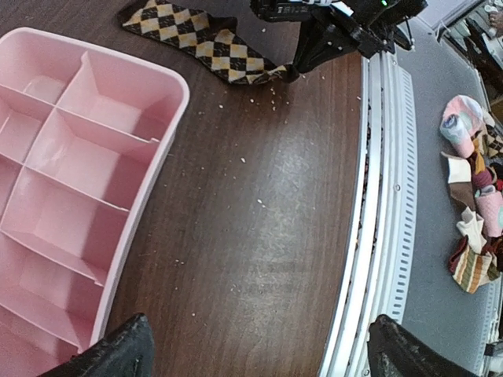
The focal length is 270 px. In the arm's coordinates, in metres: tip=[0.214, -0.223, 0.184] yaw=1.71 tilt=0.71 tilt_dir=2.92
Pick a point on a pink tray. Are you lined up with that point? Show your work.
Pink tray: at (126, 97)
Going straight down, the gripper lands at: (210, 286)
Gap right in the picture: about -0.106 m
Gap up in the picture: about 0.194 m
Picture right, in the arm's axes = (cos(yaw), sin(yaw)) = (cos(1.71), sin(1.71)) = (-0.139, 0.990)
Picture up, in the arm's axes = (-sin(yaw), cos(yaw)) = (-0.990, -0.139)
Move = gap right * picture right + gap up * picture up = -0.106 * (-0.139, 0.990) + 0.194 * (-0.990, -0.139) = (-0.177, -0.132) m
Target = tip + move = (0.214, -0.223) + (-0.177, -0.132) = (0.037, -0.355) m
Length of the move = sqrt((-0.177)^2 + (-0.132)^2) = 0.221 m
Lined up (within 0.02 m)? 0.221 >= 0.02, so no
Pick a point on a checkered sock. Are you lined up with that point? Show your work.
Checkered sock: at (208, 38)
Going straight down, the gripper lands at: (210, 286)
Gap right in the picture: about -0.024 m
Gap up in the picture: about 0.310 m
Picture right, in the arm's axes = (cos(yaw), sin(yaw)) = (cos(1.71), sin(1.71)) = (-0.139, 0.990)
Picture up, in the arm's axes = (-sin(yaw), cos(yaw)) = (-0.990, -0.139)
Move = gap right * picture right + gap up * picture up = -0.024 * (-0.139, 0.990) + 0.310 * (-0.990, -0.139) = (-0.304, -0.067) m
Target = tip + move = (0.214, -0.223) + (-0.304, -0.067) = (-0.090, -0.290) m
Length of the move = sqrt((-0.304)^2 + (-0.067)^2) = 0.311 m
Lined up (within 0.02 m)? 0.311 >= 0.02, so no
